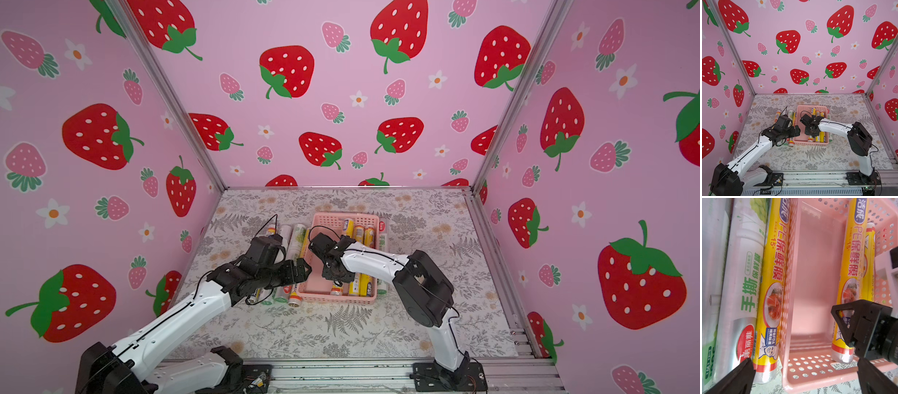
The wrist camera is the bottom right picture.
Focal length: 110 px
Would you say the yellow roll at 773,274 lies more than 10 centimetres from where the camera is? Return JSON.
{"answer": true}
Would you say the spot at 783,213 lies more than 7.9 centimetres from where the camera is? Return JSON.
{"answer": true}
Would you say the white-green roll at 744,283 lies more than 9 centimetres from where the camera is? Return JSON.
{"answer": true}
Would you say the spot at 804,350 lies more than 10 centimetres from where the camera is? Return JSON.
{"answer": true}
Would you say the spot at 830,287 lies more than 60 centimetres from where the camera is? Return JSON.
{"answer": false}
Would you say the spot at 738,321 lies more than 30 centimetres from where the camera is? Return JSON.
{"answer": false}
